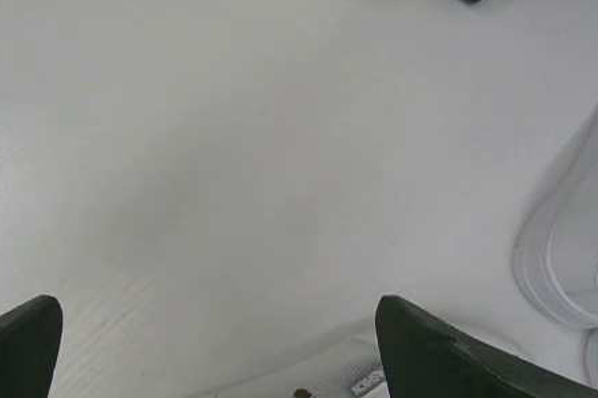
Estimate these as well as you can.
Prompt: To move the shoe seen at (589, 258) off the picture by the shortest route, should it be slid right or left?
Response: Right.

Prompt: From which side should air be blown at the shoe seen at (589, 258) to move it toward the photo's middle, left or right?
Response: Right.

